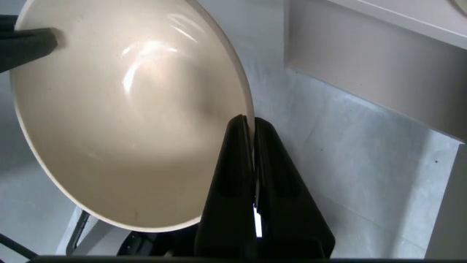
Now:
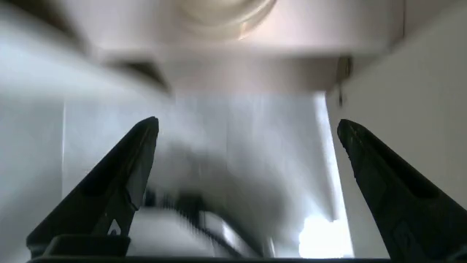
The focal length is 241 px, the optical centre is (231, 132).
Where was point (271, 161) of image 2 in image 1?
[349, 179]
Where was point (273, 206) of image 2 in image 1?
[331, 226]
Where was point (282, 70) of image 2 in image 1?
[430, 90]
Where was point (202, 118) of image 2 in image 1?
[294, 102]
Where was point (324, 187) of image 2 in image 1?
[397, 233]
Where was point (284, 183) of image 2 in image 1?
[354, 208]
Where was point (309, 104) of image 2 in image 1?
[423, 138]
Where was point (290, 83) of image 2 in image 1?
[433, 109]
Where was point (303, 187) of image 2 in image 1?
[374, 222]
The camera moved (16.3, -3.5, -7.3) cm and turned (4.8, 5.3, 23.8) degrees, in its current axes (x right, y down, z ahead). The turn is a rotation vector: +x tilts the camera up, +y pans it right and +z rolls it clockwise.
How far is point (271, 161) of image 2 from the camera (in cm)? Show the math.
In image 1: (349, 179)
Lens distortion: small
With the camera's turn undone = (349, 179) rotated by (-4.8, -5.3, -23.8) degrees = (337, 151)
Disparity in x = 337 − 271 = 66 px
Pixels from centre = 337 − 231 = 106 px
Depth = (focal length × move right − pixels from centre × move ahead) ÷ disparity = (241 × 16.3 − 106 × (-7.3)) ÷ 66 = (3928.3 − (-773.8)) ÷ 66 = 4702.1 ÷ 66 = 71.2 cm
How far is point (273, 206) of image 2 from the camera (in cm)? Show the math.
In image 1: (331, 226)
Lens distortion: small
With the camera's turn undone = (331, 226) rotated by (-4.8, -5.3, -23.8) degrees = (341, 201)
Disparity in x = 341 − 273 = 68 px
Pixels from centre = 341 − 231 = 110 px
Depth = (focal length × move right − pixels from centre × move ahead) ÷ disparity = (241 × 16.3 − 110 × (-7.3)) ÷ 68 = (3928.3 − (-803)) ÷ 68 = 4731.3 ÷ 68 = 69.6 cm
